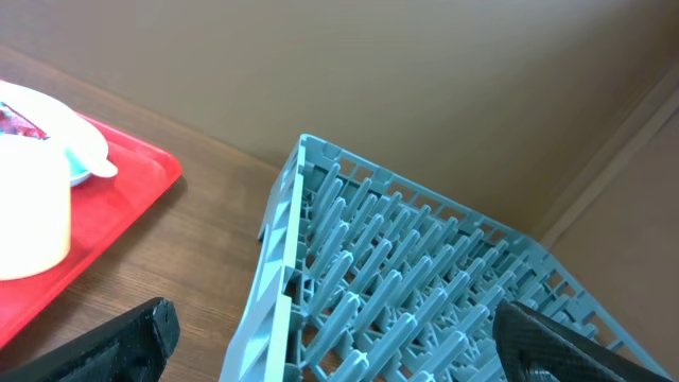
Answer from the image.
What lateral correction lines the TCP up with the white cup seen at (25, 229)? (in m) No need to be exact.

Maybe 0.21 meters left.

Is the red tray seen at (117, 202) on the left or right of the gripper as seen in the photo?

For the red tray seen at (117, 202), it's left.

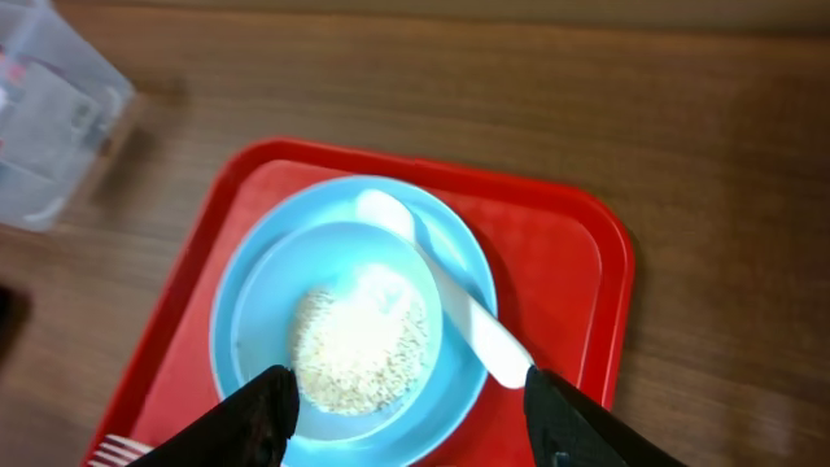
What lateral correction lines the TCP up with the red tray seen at (571, 247)? (in m) No need to be exact.

Maybe 0.10 meters right.

Is the bowl seen at (274, 305) on the left or right of the gripper as seen in the photo?

For the bowl seen at (274, 305), it's left.

